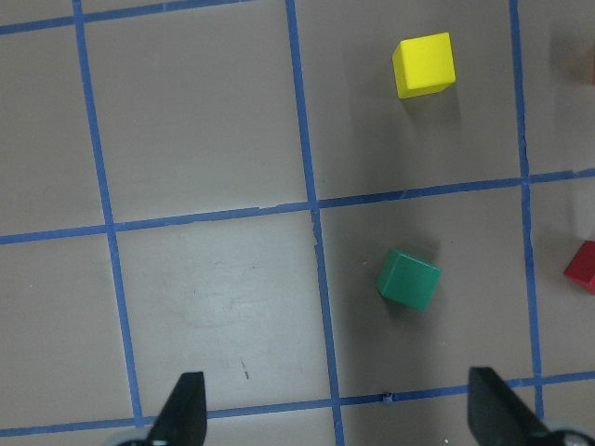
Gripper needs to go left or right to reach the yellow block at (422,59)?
right

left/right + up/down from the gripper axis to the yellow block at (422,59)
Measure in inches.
right 4.3 / up 7.6

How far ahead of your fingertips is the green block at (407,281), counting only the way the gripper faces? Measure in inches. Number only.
11.7

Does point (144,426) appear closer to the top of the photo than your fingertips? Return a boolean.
False

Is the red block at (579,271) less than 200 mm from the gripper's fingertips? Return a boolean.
False

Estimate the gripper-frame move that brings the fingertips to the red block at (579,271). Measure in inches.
right 11.7 / down 1.2 / forward 12.7

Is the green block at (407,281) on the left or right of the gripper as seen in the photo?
right

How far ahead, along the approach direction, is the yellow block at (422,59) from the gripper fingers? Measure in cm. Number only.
30.2

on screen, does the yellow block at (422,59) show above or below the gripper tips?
Above

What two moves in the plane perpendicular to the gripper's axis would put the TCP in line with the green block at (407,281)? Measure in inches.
right 3.9 / down 1.4

